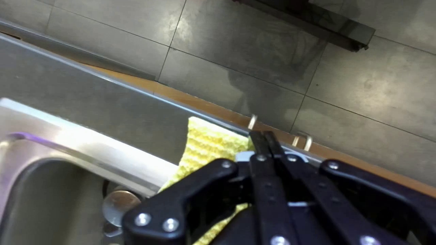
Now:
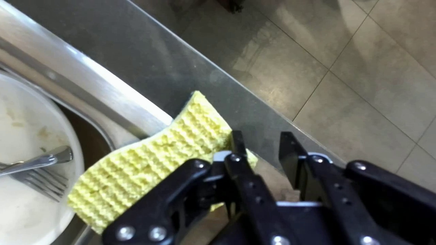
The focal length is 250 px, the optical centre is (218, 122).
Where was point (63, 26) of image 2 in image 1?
out of view
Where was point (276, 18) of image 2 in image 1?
[408, 40]
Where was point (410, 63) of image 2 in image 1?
out of view
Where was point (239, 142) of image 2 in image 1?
on the gripper
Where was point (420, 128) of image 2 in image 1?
out of view
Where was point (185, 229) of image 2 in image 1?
on the gripper
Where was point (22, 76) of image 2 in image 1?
out of view
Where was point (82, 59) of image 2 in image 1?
out of view
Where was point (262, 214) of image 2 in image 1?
on the gripper
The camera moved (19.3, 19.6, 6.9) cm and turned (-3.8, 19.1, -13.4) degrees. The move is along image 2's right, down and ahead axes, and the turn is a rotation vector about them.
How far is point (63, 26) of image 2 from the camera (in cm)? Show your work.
Same point in image 1: out of view, so can't triangulate
Depth ≈ 16.4 cm
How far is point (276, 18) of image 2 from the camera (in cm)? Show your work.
Same point in image 1: (408, 40)
Lens distortion: small
Without the rotation = (408, 40) rotated by (3.8, -19.1, 13.4) degrees = (315, 68)
Parallax in y = 68 − 18 = 50 px
Pixels from centre = 68 − 122 = -54 px
Depth = (focal length × move down − pixels from centre × move ahead) / parallax = (250 × 19.6 − (-54) × 6.9) / 50 = (4900 − (-372.6)) / 50 = 5272.6 / 50 = 105.5 cm
